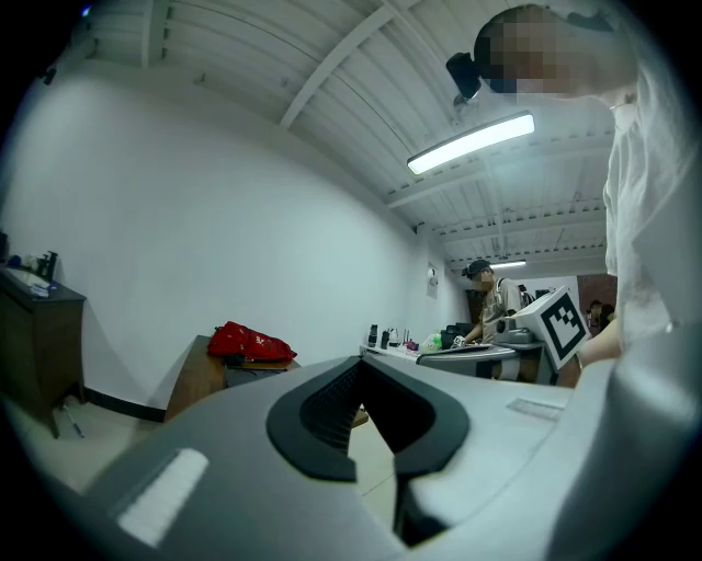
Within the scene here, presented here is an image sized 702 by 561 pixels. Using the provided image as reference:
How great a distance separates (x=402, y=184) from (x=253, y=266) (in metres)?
2.09

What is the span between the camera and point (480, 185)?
5.630 feet

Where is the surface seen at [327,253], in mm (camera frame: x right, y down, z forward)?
(-246, -248, 1546)

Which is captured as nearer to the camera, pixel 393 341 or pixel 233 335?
pixel 233 335

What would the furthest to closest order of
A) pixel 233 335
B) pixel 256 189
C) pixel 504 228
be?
pixel 504 228 → pixel 256 189 → pixel 233 335

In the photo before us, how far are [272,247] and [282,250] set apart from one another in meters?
0.08

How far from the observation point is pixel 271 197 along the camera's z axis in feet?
3.91

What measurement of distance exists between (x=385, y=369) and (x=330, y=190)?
1841 mm

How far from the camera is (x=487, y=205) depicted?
2.00 meters

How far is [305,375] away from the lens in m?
0.09

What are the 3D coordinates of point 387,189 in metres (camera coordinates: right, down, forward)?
(0.498, -1.317, 2.197)

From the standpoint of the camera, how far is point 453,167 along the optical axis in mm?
1578

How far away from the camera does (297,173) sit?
1353 mm

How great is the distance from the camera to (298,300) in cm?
132.7

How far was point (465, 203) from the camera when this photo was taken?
6.886 feet

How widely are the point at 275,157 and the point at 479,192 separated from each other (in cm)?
254.2

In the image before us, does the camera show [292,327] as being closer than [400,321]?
Yes
